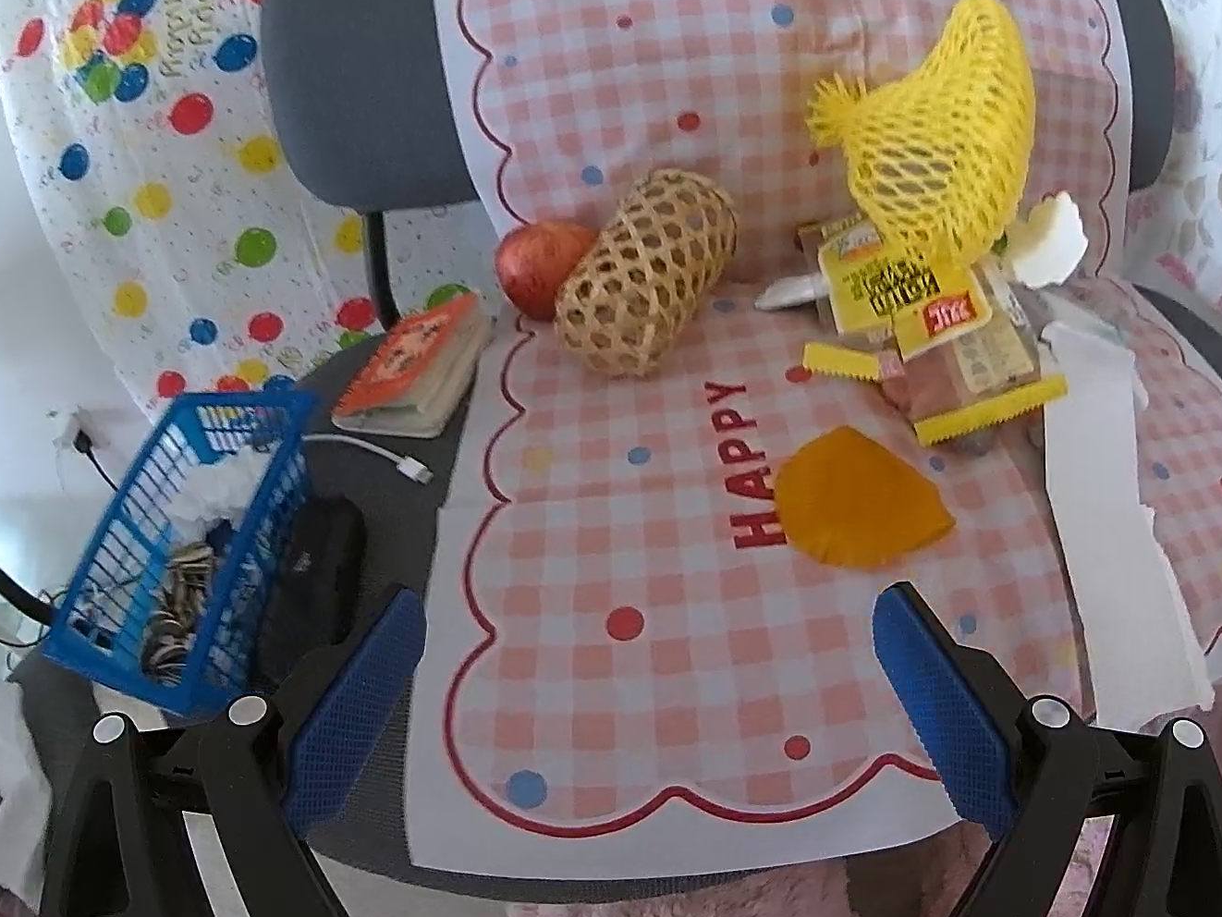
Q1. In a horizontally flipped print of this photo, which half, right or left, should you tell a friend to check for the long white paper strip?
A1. left

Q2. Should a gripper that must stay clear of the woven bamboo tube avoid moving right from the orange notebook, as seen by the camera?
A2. yes

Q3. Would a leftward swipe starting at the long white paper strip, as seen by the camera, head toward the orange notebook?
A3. yes

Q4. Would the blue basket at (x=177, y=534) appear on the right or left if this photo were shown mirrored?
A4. right

